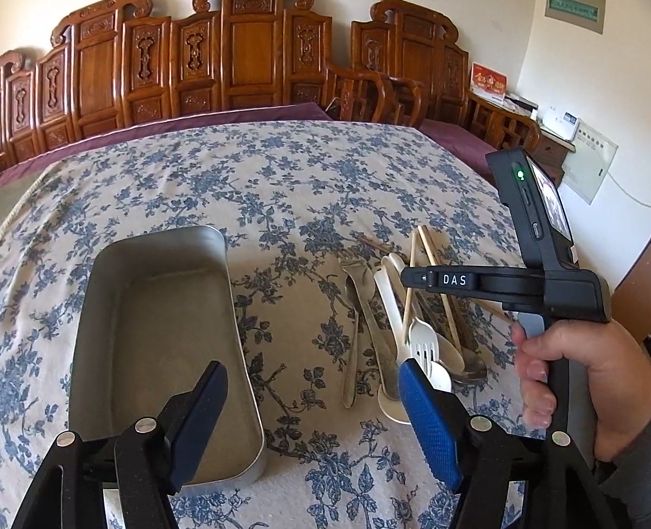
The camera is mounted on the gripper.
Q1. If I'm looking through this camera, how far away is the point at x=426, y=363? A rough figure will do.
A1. 21 centimetres or so.

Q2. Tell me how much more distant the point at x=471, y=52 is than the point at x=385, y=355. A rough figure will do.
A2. About 106 centimetres.

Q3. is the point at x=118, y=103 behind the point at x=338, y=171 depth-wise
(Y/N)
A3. Y

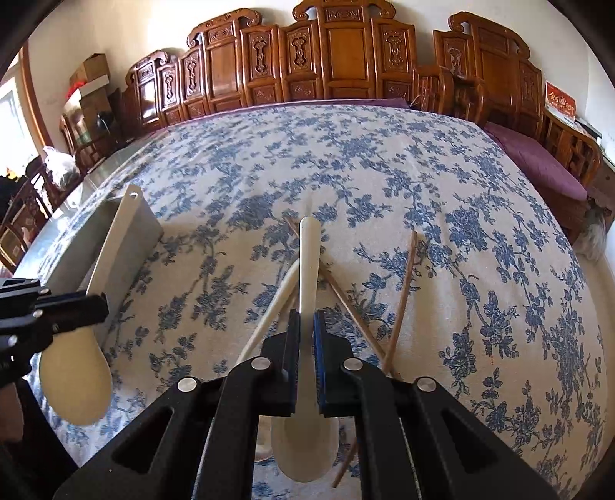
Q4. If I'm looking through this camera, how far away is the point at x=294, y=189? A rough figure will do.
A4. 27 centimetres or so.

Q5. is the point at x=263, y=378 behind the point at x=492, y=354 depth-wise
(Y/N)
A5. N

